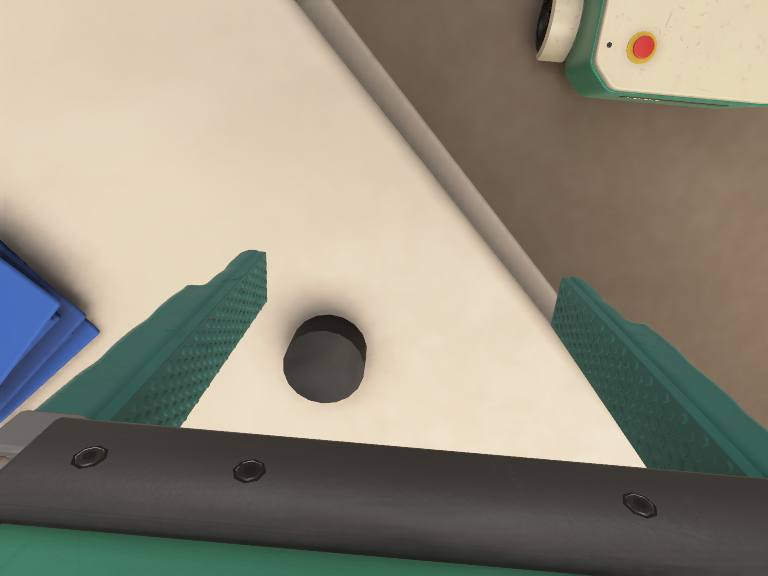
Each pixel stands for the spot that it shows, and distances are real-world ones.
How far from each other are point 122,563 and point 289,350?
0.285 meters

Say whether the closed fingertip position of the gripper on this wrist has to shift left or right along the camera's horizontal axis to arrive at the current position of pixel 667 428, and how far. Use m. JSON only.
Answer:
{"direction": "right", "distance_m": 0.061}

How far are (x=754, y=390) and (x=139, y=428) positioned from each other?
1535mm

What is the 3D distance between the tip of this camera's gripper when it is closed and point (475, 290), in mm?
152

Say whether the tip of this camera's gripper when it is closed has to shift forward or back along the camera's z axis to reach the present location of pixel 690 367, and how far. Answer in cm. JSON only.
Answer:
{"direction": "back", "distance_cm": 7.4}

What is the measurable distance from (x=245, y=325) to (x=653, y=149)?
3.633 ft

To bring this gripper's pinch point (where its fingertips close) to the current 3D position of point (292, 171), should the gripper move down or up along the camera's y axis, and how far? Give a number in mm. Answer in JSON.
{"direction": "up", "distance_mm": 81}

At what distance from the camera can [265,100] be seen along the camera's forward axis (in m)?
0.309

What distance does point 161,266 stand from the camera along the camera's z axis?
1.146 feet

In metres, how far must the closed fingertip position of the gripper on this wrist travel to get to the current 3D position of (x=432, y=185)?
0.142

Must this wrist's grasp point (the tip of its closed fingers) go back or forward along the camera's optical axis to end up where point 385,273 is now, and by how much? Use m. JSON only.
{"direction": "forward", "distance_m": 0.139}

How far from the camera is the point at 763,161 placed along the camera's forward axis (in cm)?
102.4

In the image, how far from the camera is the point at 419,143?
35.5 cm

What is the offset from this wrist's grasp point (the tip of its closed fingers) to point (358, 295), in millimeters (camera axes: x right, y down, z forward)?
(-31, 5, 145)

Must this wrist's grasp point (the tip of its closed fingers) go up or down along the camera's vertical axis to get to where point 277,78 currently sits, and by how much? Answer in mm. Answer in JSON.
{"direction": "up", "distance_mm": 137}

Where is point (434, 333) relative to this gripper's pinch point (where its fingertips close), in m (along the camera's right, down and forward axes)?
(0.027, 0.035, 0.154)

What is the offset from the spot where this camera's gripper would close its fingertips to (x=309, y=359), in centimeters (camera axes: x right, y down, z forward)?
(-6.5, 5.1, 12.6)

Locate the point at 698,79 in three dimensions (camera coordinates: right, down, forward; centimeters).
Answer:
(52.4, -34.7, 77.6)

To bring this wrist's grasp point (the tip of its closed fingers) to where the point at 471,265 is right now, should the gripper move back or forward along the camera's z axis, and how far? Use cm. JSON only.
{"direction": "forward", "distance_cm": 13.5}

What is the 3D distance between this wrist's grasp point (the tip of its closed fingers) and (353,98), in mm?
164
